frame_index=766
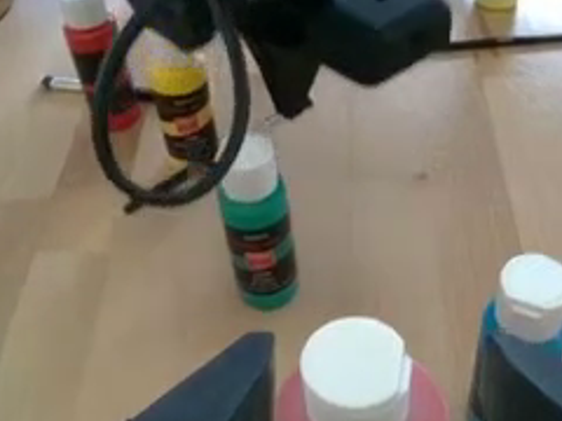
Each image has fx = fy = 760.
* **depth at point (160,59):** 43.6 cm
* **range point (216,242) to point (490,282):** 15.7 cm
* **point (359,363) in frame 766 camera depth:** 18.6 cm
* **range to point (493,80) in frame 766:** 53.3 cm
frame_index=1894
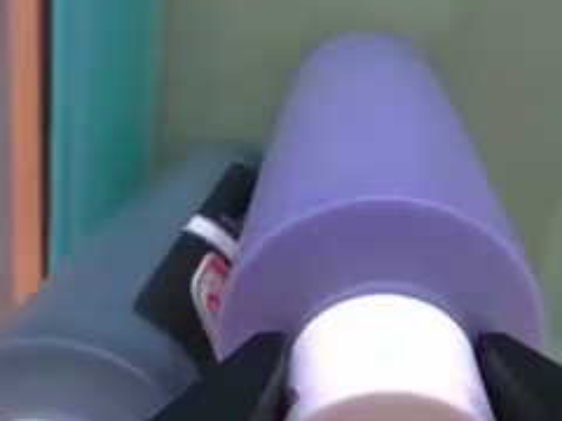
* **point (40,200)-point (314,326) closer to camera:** Point (314,326)
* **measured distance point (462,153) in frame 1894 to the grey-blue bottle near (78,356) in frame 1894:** 7.5 cm
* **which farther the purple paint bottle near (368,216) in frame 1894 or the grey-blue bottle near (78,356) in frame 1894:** The grey-blue bottle
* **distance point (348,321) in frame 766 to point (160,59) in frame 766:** 28.0 cm
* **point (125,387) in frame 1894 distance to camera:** 12.9 cm
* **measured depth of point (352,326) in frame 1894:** 9.8 cm
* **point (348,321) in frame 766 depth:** 19.5 cm
